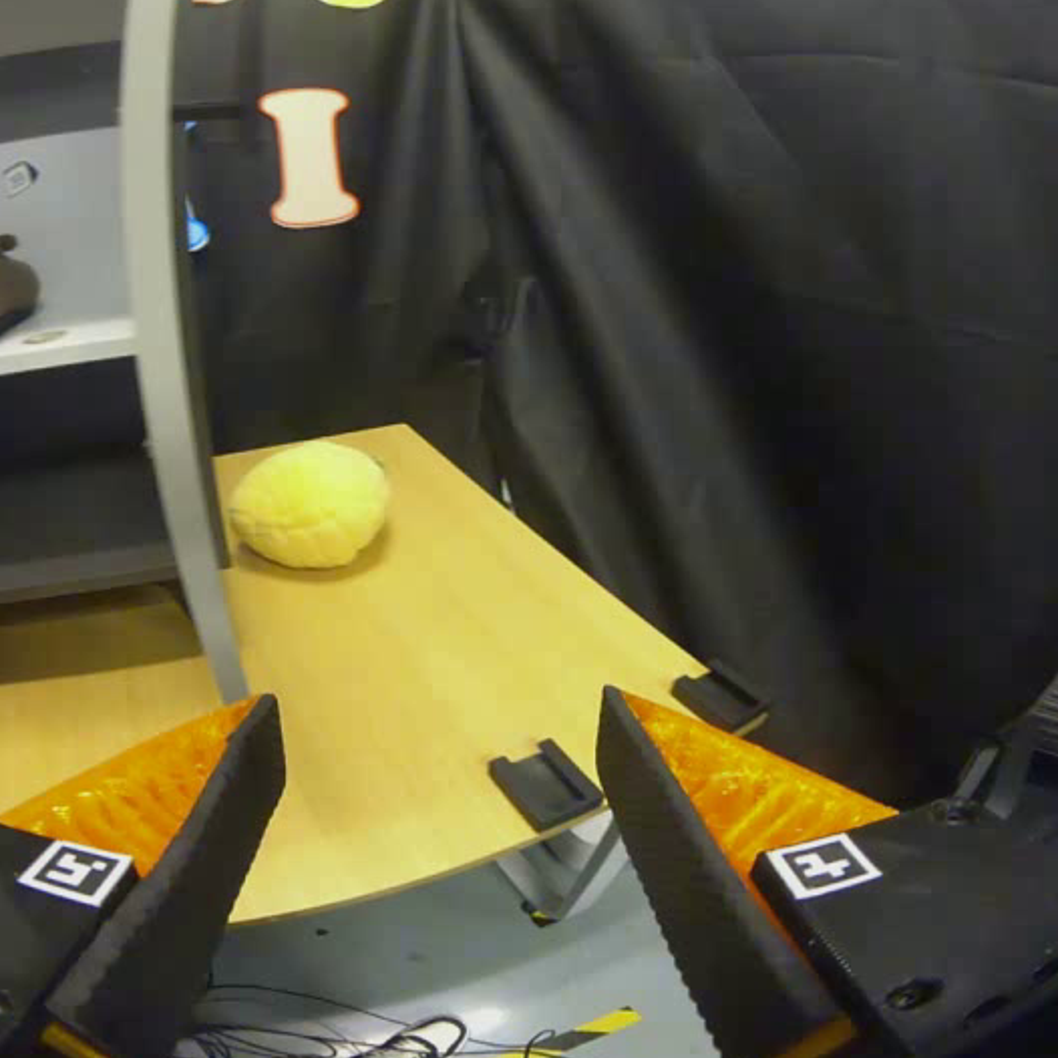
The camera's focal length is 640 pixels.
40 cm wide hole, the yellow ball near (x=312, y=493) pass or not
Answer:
Yes.
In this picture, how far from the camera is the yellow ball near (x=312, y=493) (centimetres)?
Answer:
I'd say 68.7 cm.
